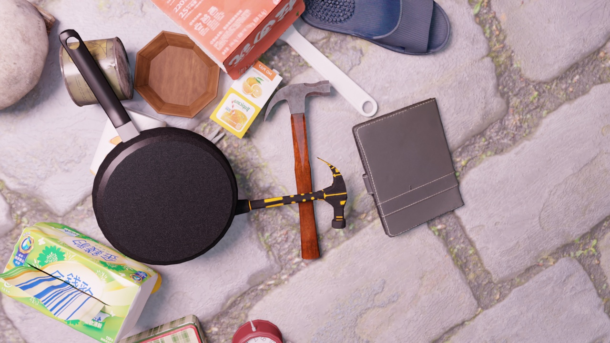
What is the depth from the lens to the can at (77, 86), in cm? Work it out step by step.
Edges: (62, 76), (129, 66)
Real size across the view ≈ 9.8 cm
Size in the image = sqrt((129 - 62)^2 + (76 - 66)^2) = 68 px
Focal length ≈ 440 px
Distance from the camera = focal length * real size / size in the image = 440 * 9.8 / 68 = 63.4 cm
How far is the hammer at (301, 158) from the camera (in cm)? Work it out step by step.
Edges: (317, 82), (304, 259)
Real size across the view ≈ 29.9 cm
Size in the image = sqrt((317 - 304)^2 + (259 - 82)^2) = 177 px
Distance from the camera = focal length * real size / size in the image = 440 * 29.9 / 177 = 74.3 cm
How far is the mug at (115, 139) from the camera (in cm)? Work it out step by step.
Edges: (90, 171), (163, 120)
Real size across the view ≈ 13.3 cm
Size in the image = sqrt((163 - 90)^2 + (171 - 120)^2) = 89 px
Distance from the camera = focal length * real size / size in the image = 440 * 13.3 / 89 = 65.8 cm
